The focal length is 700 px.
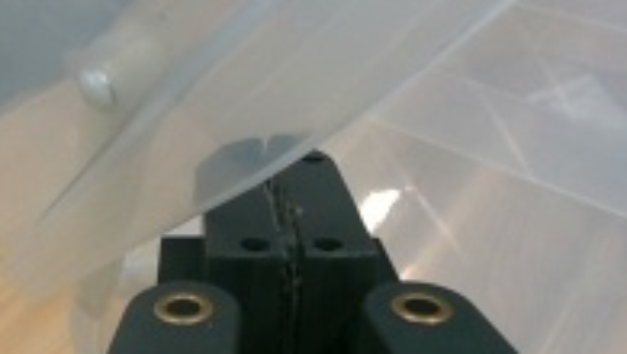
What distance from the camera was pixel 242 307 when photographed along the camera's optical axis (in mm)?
86

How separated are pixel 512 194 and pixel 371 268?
275mm

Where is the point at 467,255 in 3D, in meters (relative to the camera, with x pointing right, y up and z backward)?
(0.068, -0.036, -0.325)

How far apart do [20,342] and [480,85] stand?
0.278 meters

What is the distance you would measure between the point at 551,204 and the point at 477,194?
33 mm

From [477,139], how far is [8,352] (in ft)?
0.836

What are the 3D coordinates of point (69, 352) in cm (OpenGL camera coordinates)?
(-11.0, -7.9, -29.9)

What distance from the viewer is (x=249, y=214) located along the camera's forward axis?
9.7 centimetres

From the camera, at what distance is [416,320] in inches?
3.03

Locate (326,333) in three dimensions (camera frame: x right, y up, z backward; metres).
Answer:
(0.001, -0.020, -0.088)

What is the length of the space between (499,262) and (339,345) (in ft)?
0.806

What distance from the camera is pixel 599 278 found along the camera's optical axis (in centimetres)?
31.2

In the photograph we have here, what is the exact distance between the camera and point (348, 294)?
0.087 m

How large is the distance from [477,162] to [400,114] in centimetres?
5.3

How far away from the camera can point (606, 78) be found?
403mm

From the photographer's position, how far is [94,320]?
0.308 meters

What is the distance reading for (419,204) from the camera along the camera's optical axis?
0.348 metres

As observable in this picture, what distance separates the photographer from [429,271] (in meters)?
0.319
